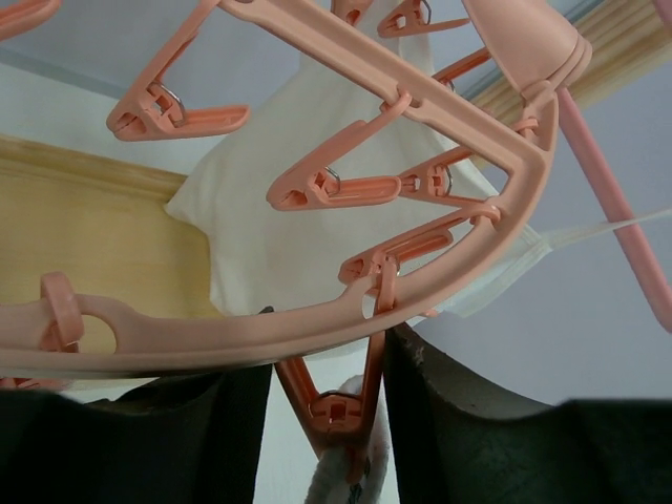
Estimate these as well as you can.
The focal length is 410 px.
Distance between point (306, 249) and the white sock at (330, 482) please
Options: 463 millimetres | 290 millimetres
290 millimetres

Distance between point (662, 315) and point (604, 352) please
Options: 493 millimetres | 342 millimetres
342 millimetres

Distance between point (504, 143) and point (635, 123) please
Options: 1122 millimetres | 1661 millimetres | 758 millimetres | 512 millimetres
512 millimetres

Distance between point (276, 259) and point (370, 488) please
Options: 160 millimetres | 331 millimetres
331 millimetres

